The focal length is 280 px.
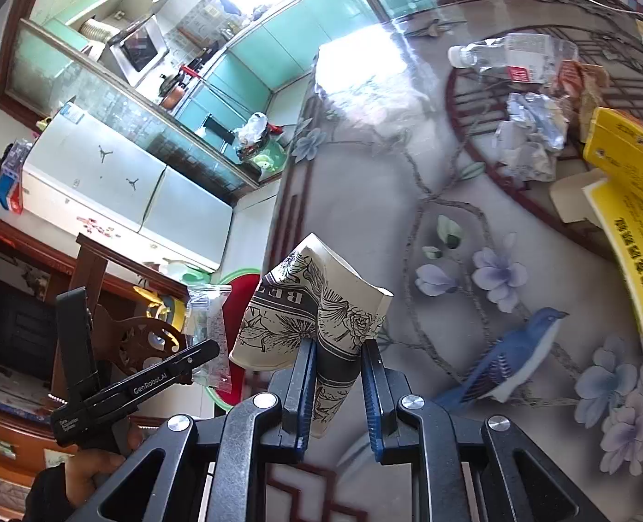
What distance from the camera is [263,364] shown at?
133mm

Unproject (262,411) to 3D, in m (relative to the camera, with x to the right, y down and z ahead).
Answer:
(-0.017, 0.042, 0.071)

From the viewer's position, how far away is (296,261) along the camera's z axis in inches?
5.12

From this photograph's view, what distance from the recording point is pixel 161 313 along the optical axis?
1.667 metres

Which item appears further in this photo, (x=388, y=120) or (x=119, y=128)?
(x=119, y=128)

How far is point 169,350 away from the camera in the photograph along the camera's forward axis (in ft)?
1.971

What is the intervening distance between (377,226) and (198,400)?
1640mm

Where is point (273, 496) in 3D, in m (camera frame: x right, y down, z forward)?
(-0.049, 0.224, 0.200)

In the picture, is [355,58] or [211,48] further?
[211,48]

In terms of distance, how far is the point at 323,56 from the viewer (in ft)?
1.703

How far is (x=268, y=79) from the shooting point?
7.897 feet

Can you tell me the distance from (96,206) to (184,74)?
4.687ft

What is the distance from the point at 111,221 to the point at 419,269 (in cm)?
159.4

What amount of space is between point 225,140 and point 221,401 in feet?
6.625

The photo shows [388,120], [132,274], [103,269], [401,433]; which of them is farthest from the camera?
[132,274]

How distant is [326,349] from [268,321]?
0.035 metres

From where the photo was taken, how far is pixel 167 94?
5.456 ft

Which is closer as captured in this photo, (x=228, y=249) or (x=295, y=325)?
(x=295, y=325)

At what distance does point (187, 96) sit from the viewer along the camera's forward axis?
164.6 cm

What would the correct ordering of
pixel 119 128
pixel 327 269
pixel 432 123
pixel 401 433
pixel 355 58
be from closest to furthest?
pixel 401 433 < pixel 327 269 < pixel 432 123 < pixel 355 58 < pixel 119 128

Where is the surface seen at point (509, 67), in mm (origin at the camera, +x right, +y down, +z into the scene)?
(200, -217, 205)

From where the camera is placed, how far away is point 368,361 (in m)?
0.099

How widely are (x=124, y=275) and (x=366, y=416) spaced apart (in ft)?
6.715
